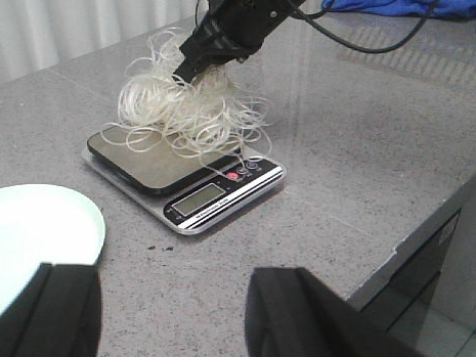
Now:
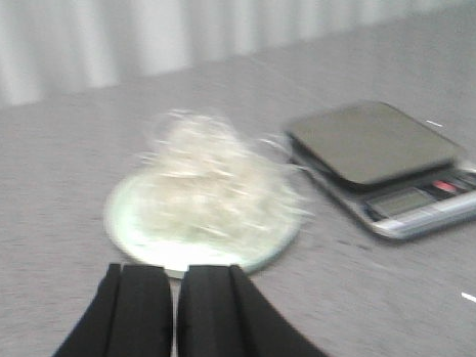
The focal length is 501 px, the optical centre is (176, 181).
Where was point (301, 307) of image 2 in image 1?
[117, 324]
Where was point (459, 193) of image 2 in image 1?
[246, 181]
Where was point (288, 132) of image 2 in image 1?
[89, 147]
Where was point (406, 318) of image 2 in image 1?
[211, 309]
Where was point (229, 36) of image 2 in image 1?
[26, 52]
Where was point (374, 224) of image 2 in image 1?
[175, 225]
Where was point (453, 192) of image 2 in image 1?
[241, 181]
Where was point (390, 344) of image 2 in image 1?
[198, 338]
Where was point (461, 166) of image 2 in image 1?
[246, 155]
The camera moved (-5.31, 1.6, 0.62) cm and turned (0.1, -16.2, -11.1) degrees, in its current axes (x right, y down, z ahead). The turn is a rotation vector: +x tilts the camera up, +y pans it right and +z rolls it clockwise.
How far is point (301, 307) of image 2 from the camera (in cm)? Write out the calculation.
In image 1: (117, 324)
Lens distortion: small
Without the rotation = (117, 324) rotated by (-0.1, 16.2, 11.1) degrees = (232, 325)
Shift in x = 232 − 301 = -69 px
Pixels from centre = 232 − 176 = 56 px
Depth = (focal length × move right − pixels from centre × move ahead) ÷ shift = (501 × (-5.31) − 56 × 0.62) ÷ (-69) = (-2660.31 − 34.72) ÷ (-69) = -2695.03 ÷ (-69) = 39.1 cm
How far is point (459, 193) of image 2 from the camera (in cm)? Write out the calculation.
In image 1: (246, 181)
Lens distortion: small
Without the rotation = (246, 181) rotated by (-0.1, 16.2, 11.1) degrees = (398, 211)
Shift in x = 398 − 459 = -61 px
Pixels from centre = 398 − 176 = 222 px
Depth = (focal length × move right − pixels from centre × move ahead) ÷ shift = (501 × (-5.31) − 222 × 0.62) ÷ (-61) = (-2660.31 − 137.64) ÷ (-61) = -2797.95 ÷ (-61) = 45.9 cm
